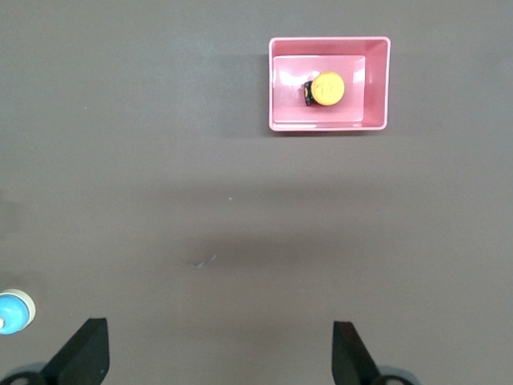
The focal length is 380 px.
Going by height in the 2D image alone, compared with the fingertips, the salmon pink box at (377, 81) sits higher.
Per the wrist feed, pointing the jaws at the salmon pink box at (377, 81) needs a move up.
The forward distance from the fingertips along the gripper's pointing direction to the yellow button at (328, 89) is 29.8 cm.
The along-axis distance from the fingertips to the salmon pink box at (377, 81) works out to 33.7 cm.
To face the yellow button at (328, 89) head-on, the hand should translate 10.5 cm right and 14.6 cm up.
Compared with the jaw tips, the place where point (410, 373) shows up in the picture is lower.
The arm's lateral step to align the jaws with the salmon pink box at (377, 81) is 17.6 cm right.
